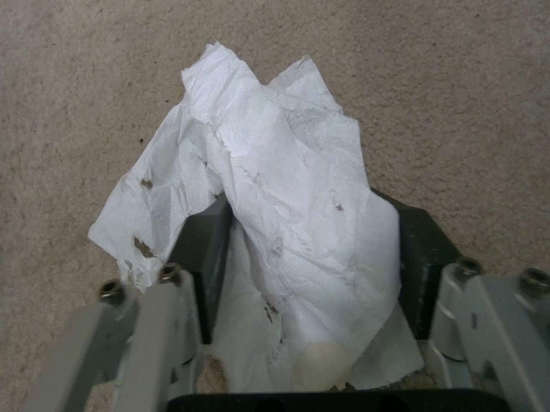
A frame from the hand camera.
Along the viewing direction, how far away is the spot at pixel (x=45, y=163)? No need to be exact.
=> Maybe 16 cm.
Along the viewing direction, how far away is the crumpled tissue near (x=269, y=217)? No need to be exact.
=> Maybe 12 cm.
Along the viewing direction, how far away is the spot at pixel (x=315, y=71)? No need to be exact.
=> Maybe 15 cm.
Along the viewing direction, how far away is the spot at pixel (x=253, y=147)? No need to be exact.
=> Maybe 12 cm.
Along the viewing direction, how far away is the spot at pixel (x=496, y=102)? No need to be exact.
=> Maybe 14 cm.
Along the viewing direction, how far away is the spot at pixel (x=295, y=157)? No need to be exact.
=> Maybe 12 cm.
